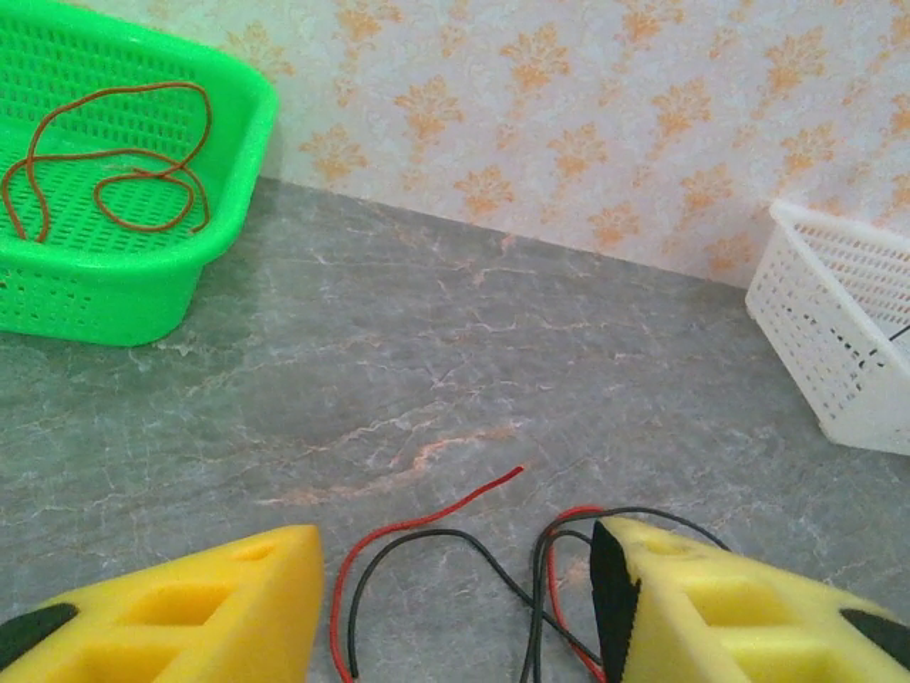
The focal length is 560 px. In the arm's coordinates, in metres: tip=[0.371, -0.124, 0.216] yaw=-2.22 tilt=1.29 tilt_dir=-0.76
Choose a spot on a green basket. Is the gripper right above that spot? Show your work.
Green basket: at (103, 283)
Spot straight below the gripper: below the picture
Error right in the picture ≈ -0.134 m
Error up in the picture ≈ 0.167 m
Picture right, in the arm's axes = (cos(yaw), sin(yaw)) = (cos(-2.22), sin(-2.22)) = (-0.605, -0.797)
Picture up, in the arm's axes = (-sin(yaw), cos(yaw)) = (0.797, -0.605)
Move = error right × picture right + error up × picture up = -0.134 × (-0.605, -0.797) + 0.167 × (0.797, -0.605) = (0.214, 0.006) m
New position = tip + move = (0.371, -0.124) + (0.214, 0.006) = (0.585, -0.118) m
Length of the move = √(0.214² + 0.006²) = 0.214 m
Lined up (within 0.02 m)? 0.214 ≥ 0.02, so no
